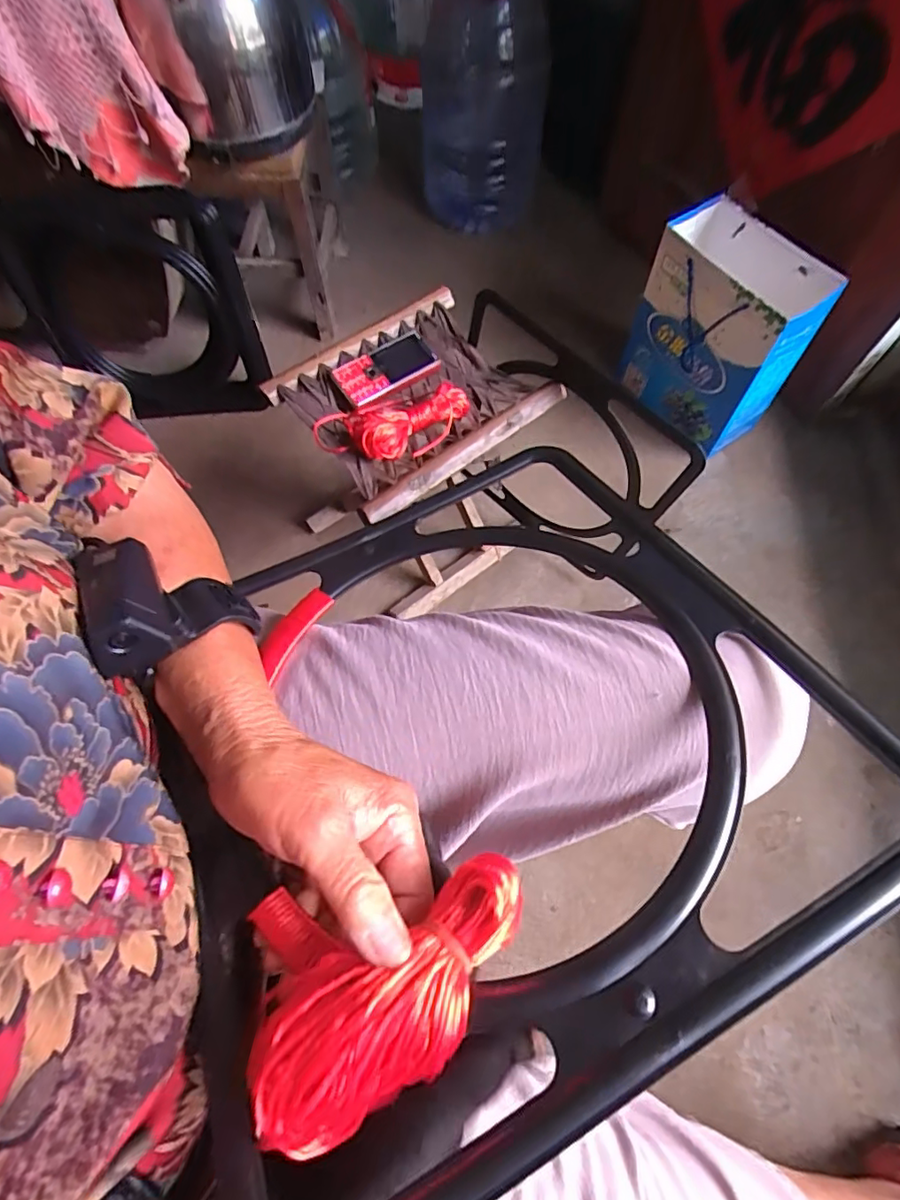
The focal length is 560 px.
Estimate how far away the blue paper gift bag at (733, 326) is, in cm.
91.9
